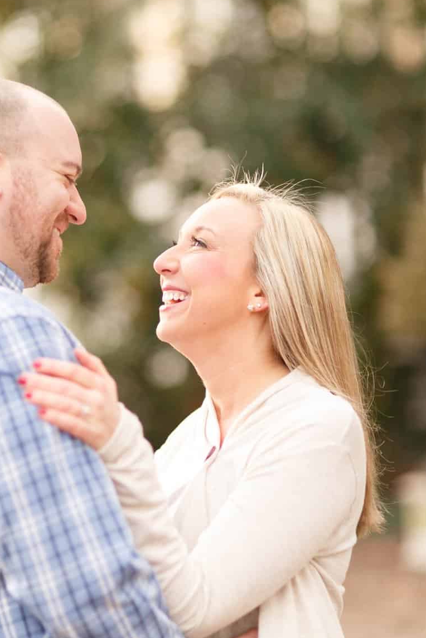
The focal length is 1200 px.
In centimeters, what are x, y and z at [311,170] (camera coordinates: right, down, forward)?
(114, -173, 1383)

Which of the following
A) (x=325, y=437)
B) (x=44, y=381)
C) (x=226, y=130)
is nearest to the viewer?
(x=44, y=381)

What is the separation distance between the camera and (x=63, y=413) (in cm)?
191

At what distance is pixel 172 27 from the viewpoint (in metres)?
14.0

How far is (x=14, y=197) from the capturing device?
2.16 meters

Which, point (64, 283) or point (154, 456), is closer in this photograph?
point (154, 456)

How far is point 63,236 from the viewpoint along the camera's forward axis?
13.1 meters

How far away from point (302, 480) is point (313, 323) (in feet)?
1.50

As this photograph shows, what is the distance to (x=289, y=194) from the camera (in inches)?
120

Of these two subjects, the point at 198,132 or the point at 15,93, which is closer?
the point at 15,93

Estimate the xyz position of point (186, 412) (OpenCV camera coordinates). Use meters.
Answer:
(-0.32, 1.14, 14.59)

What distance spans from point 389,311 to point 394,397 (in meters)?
2.52

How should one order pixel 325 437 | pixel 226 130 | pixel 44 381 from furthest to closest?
pixel 226 130 → pixel 325 437 → pixel 44 381

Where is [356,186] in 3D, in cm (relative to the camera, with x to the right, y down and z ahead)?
(171, -159, 1427)

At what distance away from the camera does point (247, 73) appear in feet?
45.3

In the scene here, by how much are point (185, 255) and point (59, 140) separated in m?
0.63

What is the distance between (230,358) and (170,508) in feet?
1.26

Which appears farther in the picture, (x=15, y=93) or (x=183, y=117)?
(x=183, y=117)

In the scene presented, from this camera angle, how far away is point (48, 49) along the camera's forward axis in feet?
44.3

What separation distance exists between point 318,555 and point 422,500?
34.1 feet

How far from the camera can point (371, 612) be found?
10103mm

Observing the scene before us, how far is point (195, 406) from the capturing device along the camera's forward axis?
14.5 m

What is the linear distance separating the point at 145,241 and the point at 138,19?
8.96 feet
